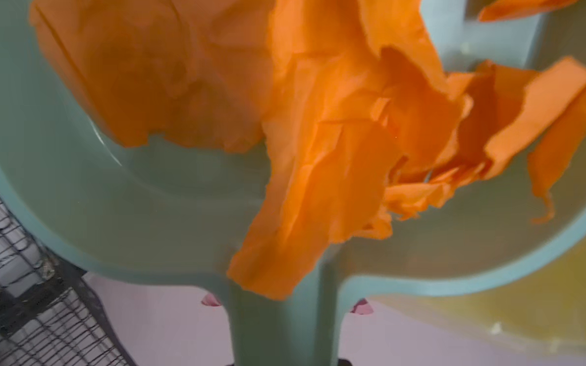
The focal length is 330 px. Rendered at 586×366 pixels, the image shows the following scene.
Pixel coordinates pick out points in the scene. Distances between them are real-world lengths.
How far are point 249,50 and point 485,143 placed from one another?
56 mm

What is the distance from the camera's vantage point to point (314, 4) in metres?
0.07

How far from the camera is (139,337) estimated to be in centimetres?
30.1

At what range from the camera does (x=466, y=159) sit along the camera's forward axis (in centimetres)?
7.8

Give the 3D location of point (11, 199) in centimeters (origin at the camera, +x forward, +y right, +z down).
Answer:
(7.4, -6.6, 0.4)

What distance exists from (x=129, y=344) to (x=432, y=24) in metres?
0.33

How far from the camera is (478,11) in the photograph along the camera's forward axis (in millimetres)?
87

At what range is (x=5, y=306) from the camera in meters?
0.28

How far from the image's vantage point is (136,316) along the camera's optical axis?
0.31 m

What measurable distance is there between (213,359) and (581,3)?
0.32m

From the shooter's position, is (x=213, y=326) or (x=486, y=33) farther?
(x=213, y=326)

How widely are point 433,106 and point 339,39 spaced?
0.02 m

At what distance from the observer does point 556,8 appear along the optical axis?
0.08 metres

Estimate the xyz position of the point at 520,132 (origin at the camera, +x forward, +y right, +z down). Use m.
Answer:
(0.075, 0.050, -0.010)

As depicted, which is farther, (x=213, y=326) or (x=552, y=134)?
(x=213, y=326)

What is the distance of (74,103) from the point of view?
98 millimetres
